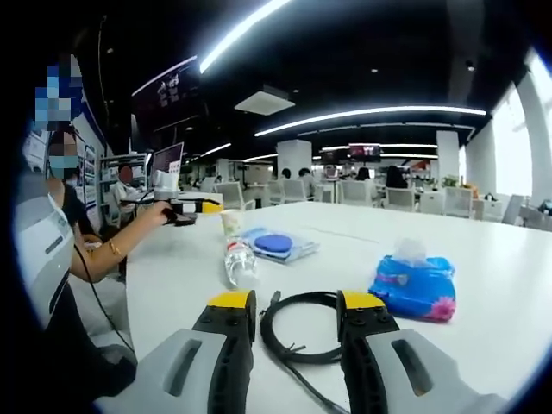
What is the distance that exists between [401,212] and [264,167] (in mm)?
4644

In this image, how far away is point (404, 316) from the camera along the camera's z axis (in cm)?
18.8

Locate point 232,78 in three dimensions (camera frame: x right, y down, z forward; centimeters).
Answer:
(-103.9, -239.3, 257.7)

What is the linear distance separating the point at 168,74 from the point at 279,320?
3.749 ft

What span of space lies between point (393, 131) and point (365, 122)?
0.916 meters

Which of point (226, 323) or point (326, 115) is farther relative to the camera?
point (326, 115)

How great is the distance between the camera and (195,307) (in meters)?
0.220

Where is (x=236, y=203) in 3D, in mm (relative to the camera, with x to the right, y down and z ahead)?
(-749, -81, 2527)

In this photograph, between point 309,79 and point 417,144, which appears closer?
point 309,79

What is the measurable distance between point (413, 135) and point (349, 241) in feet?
17.742

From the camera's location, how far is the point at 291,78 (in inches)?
107.52

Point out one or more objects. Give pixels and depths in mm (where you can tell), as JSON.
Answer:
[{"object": "bottle", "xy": [241, 261], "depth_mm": 289}, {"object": "cup", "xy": [230, 222], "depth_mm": 539}, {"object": "tissue pack", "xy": [414, 287], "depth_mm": 197}, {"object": "counter", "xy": [483, 259]}, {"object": "packet", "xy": [276, 243], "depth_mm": 441}, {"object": "black cable", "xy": [297, 326]}]

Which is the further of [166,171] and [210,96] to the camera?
[210,96]

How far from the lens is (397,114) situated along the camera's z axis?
11.614ft

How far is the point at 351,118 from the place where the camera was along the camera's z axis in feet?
13.881

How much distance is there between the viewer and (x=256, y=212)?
3.425 ft

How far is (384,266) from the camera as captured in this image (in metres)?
0.237

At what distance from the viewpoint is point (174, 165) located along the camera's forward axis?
805 mm
